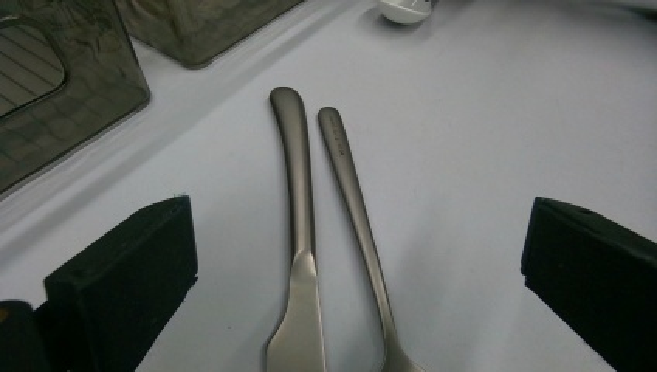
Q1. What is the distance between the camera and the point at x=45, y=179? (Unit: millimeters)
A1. 156 millimeters

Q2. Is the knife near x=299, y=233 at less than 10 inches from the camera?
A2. yep

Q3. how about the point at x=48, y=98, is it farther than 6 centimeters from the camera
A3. yep

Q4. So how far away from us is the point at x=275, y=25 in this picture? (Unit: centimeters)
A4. 24.4 centimeters

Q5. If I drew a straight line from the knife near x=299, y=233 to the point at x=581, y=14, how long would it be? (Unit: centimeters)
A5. 32.8 centimeters

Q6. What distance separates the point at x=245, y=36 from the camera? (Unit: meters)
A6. 0.228 meters

